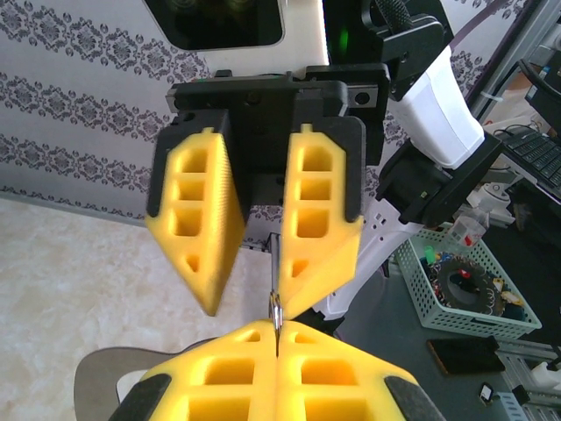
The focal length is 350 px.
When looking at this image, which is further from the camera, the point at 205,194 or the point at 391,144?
the point at 391,144

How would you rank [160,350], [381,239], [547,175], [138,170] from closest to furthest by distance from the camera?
[381,239]
[160,350]
[547,175]
[138,170]

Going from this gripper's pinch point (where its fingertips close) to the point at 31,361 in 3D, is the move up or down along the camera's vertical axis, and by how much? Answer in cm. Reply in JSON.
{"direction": "down", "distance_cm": 17.9}

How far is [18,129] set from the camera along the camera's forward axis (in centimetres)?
69.7

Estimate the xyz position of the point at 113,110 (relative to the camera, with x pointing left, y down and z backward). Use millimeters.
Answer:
(319, -203, -678)

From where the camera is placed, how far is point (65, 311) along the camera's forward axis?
562 mm

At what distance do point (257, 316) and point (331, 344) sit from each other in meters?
0.616

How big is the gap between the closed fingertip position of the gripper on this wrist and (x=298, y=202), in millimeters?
45

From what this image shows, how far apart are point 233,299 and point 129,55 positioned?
49.2 cm

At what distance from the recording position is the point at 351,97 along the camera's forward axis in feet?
0.498

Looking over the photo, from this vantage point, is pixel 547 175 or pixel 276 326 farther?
pixel 547 175

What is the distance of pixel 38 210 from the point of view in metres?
0.713

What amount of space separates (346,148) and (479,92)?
670mm

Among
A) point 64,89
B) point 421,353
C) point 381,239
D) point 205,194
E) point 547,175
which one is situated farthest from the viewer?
point 421,353

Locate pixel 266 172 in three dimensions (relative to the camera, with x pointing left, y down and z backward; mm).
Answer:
(4, -20, -172)

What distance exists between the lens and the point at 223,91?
0.469 feet

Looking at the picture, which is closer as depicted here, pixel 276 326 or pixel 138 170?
pixel 276 326

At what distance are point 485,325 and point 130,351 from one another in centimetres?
71.3

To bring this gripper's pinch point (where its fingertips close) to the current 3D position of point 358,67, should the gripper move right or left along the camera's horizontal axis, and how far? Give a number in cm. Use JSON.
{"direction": "right", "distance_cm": 3.5}

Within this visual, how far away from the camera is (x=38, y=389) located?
46.7 centimetres

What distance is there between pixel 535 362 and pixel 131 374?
2.806ft

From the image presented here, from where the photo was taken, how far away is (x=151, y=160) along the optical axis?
0.745 metres

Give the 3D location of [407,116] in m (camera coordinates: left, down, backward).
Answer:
(-0.118, -0.086, -0.305)

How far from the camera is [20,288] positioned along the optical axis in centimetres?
57.1

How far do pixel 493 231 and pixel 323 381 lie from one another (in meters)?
1.455

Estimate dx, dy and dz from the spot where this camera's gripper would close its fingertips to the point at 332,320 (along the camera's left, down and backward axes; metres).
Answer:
(-0.085, 0.124, -0.416)

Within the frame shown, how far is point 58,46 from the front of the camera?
0.604 meters
